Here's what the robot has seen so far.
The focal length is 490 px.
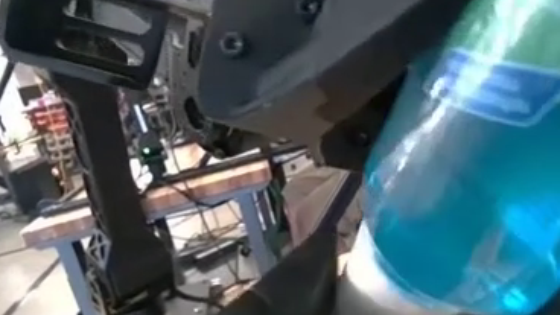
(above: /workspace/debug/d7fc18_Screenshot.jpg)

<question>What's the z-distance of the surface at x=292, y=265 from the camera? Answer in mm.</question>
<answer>The surface at x=292, y=265 sits about 85 millimetres away.</answer>
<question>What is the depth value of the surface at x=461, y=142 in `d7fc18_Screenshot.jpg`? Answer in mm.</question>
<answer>That's 61 millimetres.</answer>
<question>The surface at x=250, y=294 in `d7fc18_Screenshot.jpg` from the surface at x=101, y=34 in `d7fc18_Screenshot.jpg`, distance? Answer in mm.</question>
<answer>It comes to 96 millimetres.</answer>
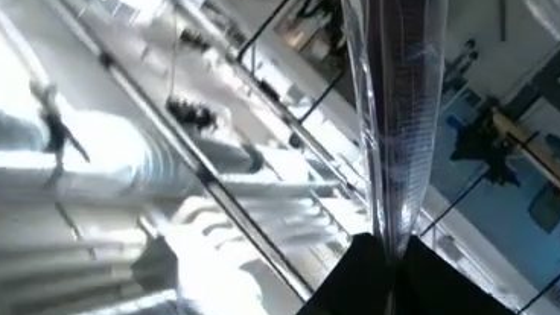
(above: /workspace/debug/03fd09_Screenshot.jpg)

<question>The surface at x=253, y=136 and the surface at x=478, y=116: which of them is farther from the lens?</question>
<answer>The surface at x=253, y=136 is the more distant one.</answer>
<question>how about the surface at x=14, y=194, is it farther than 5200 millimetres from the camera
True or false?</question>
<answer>False</answer>
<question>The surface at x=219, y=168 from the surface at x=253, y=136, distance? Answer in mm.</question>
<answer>Estimated: 497 millimetres.</answer>
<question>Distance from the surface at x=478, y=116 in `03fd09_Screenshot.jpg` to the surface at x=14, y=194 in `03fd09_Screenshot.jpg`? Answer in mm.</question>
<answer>About 2936 millimetres, straight-line.</answer>
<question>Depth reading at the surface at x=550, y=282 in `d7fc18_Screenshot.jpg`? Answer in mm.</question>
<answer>The depth is 63 millimetres.</answer>
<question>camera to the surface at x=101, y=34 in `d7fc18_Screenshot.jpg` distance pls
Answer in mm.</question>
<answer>The depth is 142 millimetres.</answer>
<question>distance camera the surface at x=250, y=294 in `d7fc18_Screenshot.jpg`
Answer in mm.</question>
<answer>That's 74 millimetres.</answer>
